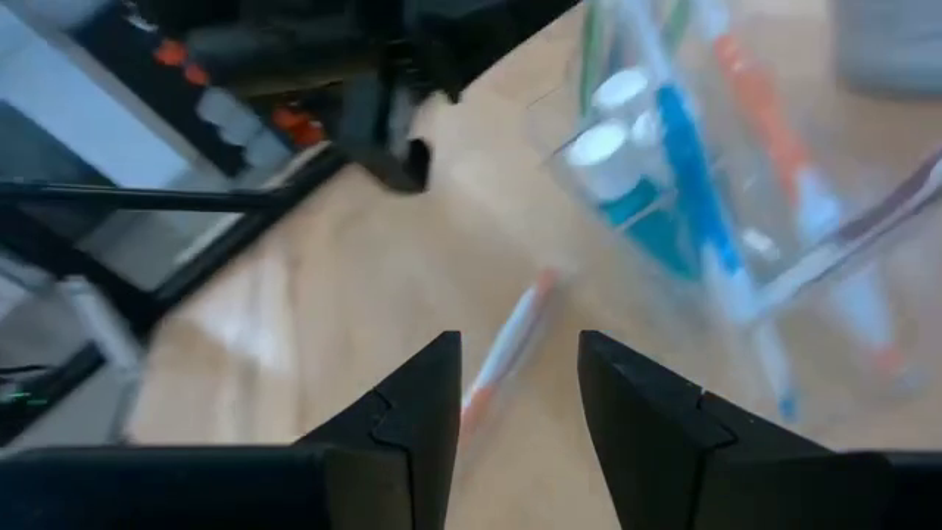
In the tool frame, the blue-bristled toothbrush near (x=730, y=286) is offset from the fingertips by 6.3 centimeters to the right, 0.3 centimeters up and 2.9 centimeters forward.
